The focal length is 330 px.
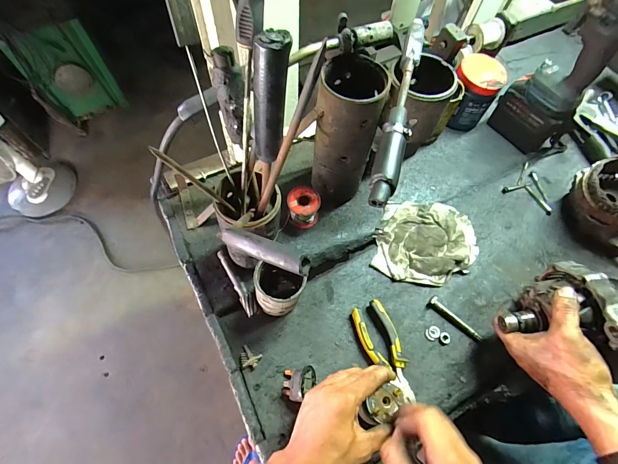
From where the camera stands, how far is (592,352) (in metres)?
0.345

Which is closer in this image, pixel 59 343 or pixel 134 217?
pixel 59 343

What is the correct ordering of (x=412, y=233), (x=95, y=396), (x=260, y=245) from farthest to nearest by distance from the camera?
1. (x=95, y=396)
2. (x=412, y=233)
3. (x=260, y=245)

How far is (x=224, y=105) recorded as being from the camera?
0.331 meters

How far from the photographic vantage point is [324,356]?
1.608 ft

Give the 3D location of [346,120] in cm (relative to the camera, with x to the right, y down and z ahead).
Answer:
(4.7, -14.3, 41.5)

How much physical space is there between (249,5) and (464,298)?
509 mm

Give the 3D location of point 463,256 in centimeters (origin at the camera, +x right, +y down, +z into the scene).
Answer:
(25.9, 4.1, 54.4)

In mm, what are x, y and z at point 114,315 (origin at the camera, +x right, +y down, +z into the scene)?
(-820, 353, 1370)

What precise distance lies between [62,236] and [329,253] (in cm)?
148.2

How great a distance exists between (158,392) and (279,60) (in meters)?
1.301

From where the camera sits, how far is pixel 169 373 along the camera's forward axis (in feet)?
4.089

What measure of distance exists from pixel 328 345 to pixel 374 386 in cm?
12.8

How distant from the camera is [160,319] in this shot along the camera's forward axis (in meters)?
1.393

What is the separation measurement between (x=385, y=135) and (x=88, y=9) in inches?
74.71

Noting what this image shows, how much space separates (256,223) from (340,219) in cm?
23.6

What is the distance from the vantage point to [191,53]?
0.313 metres

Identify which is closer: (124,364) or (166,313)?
(124,364)

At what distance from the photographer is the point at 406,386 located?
468 millimetres

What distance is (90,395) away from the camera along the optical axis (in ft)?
3.835

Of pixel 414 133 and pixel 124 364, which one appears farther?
pixel 124 364

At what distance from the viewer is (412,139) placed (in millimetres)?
461

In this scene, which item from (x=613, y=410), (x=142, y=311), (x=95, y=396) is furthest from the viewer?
(x=142, y=311)
